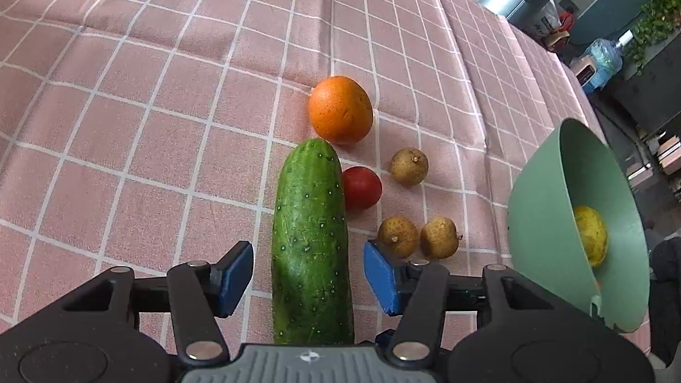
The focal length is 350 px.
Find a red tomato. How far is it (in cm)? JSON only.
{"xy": [361, 187], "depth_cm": 19.9}
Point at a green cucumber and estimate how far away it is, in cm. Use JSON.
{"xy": [311, 241], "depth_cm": 14.3}
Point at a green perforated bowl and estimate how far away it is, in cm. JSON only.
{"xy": [543, 189], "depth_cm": 20.7}
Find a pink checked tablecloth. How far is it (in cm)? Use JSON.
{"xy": [117, 61], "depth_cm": 19.9}
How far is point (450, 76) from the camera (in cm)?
33.6
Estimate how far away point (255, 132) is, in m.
0.214
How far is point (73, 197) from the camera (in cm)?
15.3
